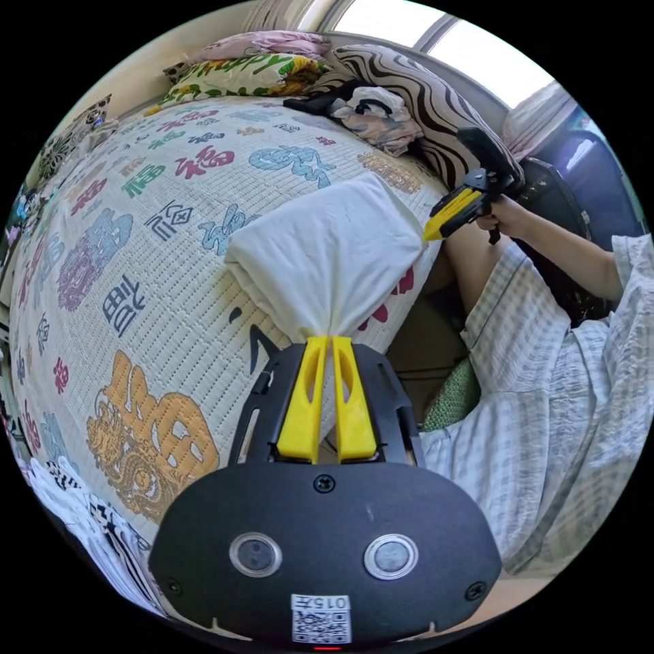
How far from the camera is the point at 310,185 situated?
24.6 centimetres

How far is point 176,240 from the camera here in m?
0.17

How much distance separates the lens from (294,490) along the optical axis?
4.3 centimetres

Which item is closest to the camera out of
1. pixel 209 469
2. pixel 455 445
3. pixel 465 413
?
pixel 209 469

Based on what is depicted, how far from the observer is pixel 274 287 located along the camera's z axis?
0.16 m

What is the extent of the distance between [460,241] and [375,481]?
47.7 centimetres

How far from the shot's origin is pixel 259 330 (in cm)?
18.1

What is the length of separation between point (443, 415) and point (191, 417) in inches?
11.73

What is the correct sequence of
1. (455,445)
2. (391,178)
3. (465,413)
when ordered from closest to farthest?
1. (455,445)
2. (465,413)
3. (391,178)

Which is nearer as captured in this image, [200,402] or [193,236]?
[200,402]

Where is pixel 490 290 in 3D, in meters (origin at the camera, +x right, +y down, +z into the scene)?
(0.285, -0.077, 0.264)

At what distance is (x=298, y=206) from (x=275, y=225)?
0.123ft

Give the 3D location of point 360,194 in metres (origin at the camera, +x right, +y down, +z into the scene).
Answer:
(0.043, -0.194, 0.224)

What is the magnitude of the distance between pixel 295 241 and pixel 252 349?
114 millimetres

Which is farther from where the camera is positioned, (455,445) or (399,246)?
(399,246)

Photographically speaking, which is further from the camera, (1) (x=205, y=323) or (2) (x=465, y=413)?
(2) (x=465, y=413)

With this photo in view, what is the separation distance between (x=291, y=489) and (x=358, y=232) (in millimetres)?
237

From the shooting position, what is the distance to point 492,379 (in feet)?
0.66

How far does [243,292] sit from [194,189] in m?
0.20

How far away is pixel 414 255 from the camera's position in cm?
23.7

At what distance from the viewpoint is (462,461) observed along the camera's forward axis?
15.1 cm

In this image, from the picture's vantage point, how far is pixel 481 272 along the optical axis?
29.7 centimetres

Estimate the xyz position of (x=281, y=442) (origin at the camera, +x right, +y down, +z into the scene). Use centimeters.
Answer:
(-1.8, 4.0, 6.3)
